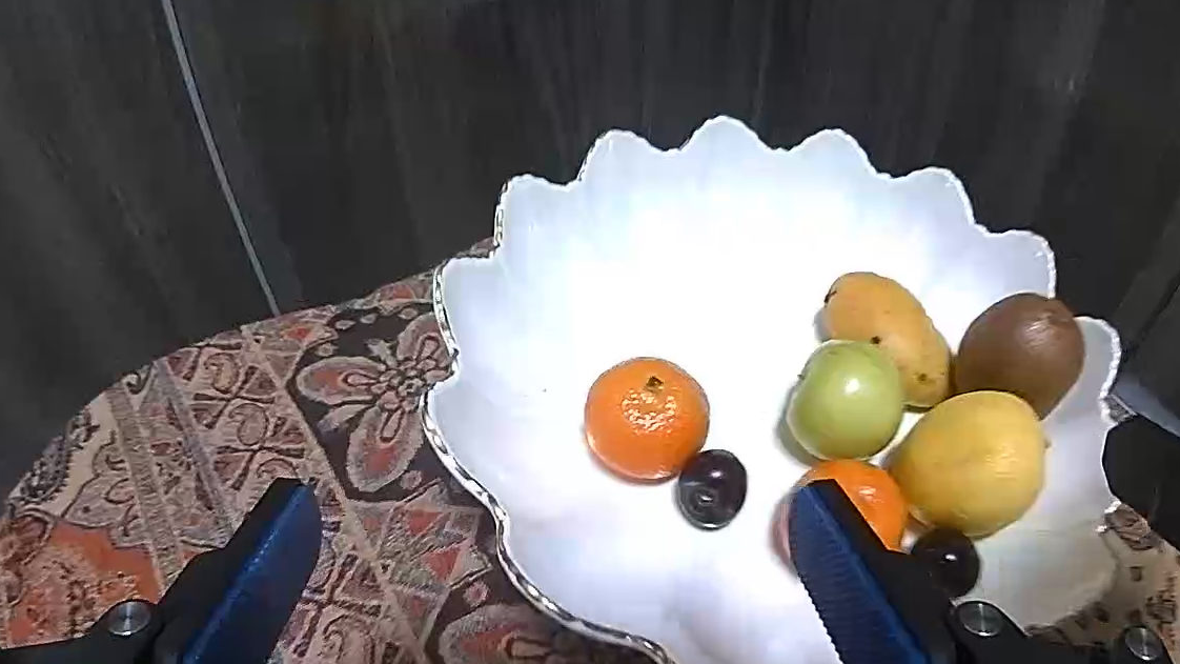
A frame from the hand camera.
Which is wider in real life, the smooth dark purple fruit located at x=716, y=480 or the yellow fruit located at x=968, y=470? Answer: yellow fruit
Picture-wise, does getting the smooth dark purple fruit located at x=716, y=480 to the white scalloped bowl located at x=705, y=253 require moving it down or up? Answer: up
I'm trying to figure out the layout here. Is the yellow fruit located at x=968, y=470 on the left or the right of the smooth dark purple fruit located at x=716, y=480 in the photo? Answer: right
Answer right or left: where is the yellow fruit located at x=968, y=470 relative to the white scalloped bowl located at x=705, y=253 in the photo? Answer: right
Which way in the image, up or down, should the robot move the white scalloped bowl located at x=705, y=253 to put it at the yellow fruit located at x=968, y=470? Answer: down
